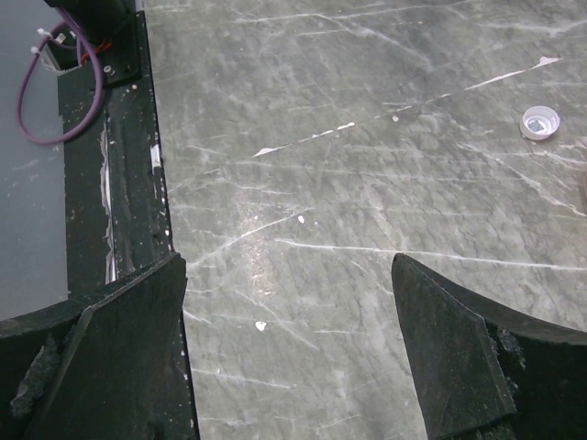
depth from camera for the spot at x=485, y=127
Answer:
350 mm
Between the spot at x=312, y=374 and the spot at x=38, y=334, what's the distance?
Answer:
269 mm
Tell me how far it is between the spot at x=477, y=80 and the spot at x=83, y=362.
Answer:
408 mm
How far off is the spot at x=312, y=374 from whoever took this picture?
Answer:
307 mm
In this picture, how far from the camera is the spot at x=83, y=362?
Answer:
81 mm
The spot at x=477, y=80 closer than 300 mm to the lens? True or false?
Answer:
False
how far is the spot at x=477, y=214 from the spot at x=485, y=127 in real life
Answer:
90 mm
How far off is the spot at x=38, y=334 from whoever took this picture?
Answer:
70 mm
